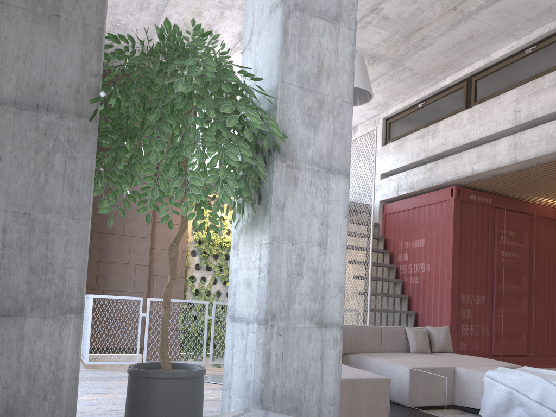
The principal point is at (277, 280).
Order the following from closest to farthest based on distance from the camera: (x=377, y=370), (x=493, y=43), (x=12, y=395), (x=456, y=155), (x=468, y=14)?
1. (x=12, y=395)
2. (x=377, y=370)
3. (x=468, y=14)
4. (x=493, y=43)
5. (x=456, y=155)

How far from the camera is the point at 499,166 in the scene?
720 centimetres

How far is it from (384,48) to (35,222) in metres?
7.21

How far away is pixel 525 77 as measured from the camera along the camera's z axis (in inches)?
277

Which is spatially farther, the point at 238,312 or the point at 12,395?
the point at 238,312

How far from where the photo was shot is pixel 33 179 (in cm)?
168

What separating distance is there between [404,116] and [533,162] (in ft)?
10.4

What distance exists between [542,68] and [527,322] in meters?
4.39

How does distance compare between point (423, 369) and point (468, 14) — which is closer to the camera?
point (423, 369)

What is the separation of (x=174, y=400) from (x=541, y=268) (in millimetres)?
9017

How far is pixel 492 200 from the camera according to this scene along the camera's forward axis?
8.51 metres

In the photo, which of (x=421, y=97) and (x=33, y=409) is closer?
(x=33, y=409)

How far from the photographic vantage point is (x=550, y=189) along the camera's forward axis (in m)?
8.26

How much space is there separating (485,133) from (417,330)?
140 inches

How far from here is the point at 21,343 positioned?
165 cm

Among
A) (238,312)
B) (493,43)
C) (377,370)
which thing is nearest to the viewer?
(238,312)

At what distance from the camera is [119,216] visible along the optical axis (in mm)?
8506

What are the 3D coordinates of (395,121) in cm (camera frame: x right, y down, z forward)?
(238, -321, 963)

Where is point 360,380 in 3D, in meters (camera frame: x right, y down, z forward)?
(0.67, 0.81, 3.85)

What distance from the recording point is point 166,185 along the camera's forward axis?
1.85 metres

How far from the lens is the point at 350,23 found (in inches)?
91.3

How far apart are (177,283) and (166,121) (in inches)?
289

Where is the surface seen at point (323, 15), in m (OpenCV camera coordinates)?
(0.22, -1.25, 2.25)
